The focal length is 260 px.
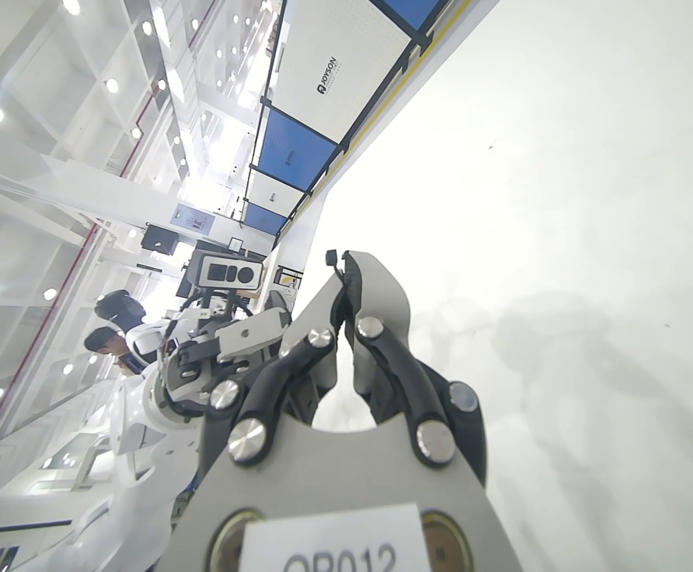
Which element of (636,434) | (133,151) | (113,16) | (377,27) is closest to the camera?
(636,434)

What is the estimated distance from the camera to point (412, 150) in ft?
1.215

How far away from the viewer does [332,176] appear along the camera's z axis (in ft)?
10.494

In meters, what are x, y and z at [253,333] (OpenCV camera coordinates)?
(-0.083, 0.053, 0.206)

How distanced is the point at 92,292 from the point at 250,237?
4.086 metres

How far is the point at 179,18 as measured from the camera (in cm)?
492.6

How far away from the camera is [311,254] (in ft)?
2.277

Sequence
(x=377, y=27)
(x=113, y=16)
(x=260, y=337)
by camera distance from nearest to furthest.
(x=260, y=337), (x=377, y=27), (x=113, y=16)

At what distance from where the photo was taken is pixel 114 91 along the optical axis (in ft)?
15.491

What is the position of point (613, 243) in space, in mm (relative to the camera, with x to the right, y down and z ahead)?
(146, -16, 136)

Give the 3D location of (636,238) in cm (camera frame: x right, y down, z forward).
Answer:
(14.9, -1.7, 12.8)

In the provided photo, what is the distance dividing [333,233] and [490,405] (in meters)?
0.472

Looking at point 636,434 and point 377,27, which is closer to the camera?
point 636,434

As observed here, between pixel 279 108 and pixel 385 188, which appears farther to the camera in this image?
pixel 279 108

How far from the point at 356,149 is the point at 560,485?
2908mm

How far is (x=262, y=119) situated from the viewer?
113.49 inches

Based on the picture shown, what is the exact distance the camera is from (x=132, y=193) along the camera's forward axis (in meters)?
4.295

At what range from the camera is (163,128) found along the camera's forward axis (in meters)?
5.537

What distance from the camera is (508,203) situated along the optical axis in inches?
8.01

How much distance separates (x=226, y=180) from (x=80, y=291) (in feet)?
13.195

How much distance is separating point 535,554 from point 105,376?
8.538 m

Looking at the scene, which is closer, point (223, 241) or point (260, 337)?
point (260, 337)

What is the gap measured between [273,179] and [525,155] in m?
4.175
